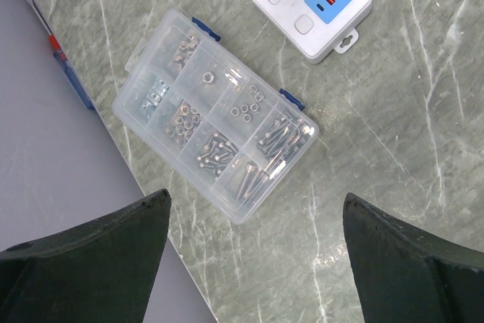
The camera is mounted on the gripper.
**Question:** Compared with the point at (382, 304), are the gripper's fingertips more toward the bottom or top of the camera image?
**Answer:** top

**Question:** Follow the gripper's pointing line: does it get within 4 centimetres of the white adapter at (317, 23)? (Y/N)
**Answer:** N

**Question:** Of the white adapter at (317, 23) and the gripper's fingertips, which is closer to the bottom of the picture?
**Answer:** the gripper's fingertips

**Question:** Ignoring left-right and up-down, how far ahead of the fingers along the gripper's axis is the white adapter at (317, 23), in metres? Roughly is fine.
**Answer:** 0.20 metres

